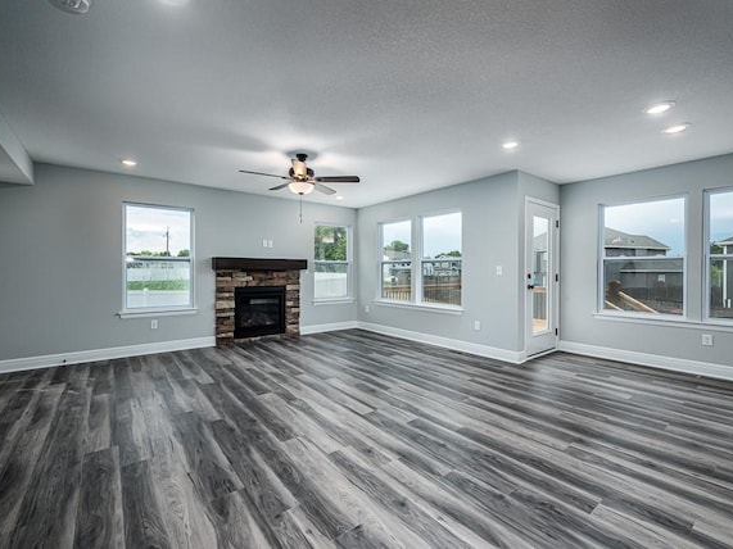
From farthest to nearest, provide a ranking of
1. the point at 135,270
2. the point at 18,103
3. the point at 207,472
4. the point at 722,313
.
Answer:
the point at 135,270, the point at 722,313, the point at 18,103, the point at 207,472

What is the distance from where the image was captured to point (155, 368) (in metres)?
4.32

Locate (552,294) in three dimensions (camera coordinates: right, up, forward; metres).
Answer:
(2.77, -0.30, 5.34)

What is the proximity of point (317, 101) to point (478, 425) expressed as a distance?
9.43 ft

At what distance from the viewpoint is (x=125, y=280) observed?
4.91m

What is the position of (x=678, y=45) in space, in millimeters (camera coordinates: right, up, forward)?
(1827, 1344, 2121)

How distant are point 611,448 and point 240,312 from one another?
17.1 ft

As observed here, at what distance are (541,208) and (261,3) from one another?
14.8 ft

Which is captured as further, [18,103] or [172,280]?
[172,280]

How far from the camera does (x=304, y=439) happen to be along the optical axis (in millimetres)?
2592

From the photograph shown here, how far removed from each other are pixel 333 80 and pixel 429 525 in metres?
2.75

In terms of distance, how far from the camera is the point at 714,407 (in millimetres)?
3250

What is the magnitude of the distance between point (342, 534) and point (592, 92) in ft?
10.8

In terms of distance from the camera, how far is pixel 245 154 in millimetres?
3955

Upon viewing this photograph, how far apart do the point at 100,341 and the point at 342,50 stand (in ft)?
16.0

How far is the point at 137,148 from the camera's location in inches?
148

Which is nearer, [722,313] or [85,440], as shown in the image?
[85,440]

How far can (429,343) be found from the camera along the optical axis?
588 centimetres

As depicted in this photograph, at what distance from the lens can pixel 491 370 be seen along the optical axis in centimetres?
438

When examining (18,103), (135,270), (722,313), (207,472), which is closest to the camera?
(207,472)

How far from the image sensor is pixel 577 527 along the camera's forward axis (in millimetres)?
1736

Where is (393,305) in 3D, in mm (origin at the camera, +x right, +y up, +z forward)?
(497, -586, 6595)

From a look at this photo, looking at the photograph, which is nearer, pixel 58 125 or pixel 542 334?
pixel 58 125
